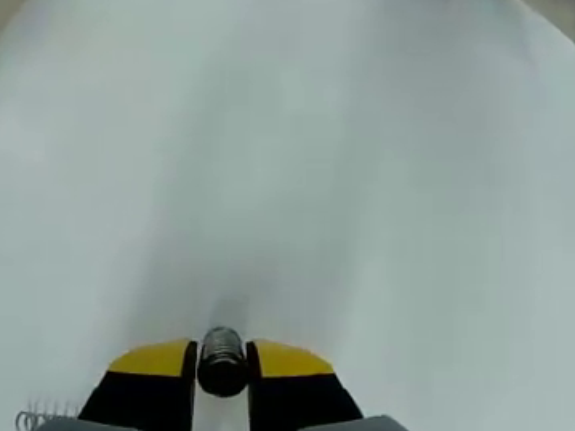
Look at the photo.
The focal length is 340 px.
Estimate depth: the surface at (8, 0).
~36.6 inches
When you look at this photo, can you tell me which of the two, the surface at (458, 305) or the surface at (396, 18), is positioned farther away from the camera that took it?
the surface at (396, 18)
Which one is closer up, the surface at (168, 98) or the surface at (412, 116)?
the surface at (168, 98)
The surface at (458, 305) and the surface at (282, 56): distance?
~6.9 inches
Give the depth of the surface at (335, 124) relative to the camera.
~7.1 inches
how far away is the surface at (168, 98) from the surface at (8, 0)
~66.9 inches
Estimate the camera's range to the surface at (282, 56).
~7.3 inches
